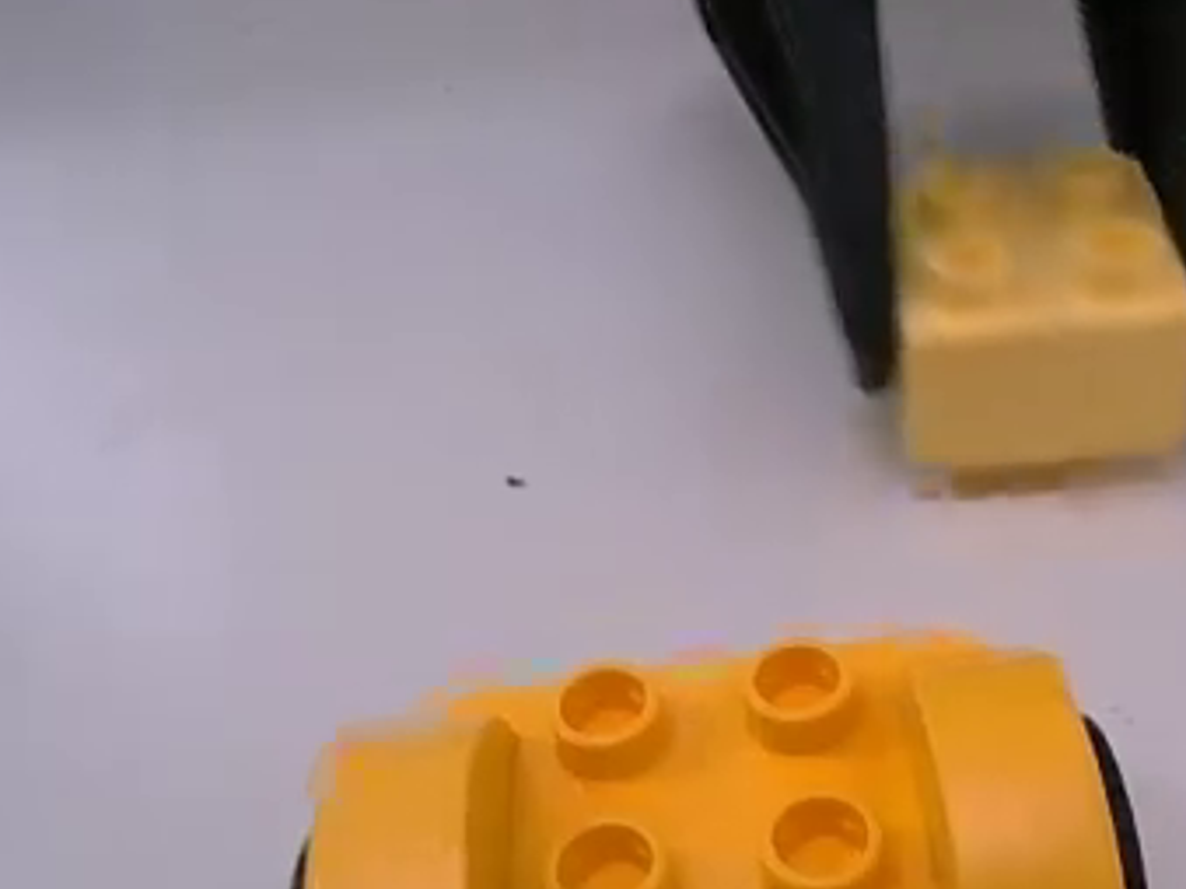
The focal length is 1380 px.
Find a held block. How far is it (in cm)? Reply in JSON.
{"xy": [1051, 334], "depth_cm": 14.9}
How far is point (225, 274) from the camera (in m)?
0.218
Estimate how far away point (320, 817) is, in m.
0.099
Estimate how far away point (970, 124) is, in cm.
23.3
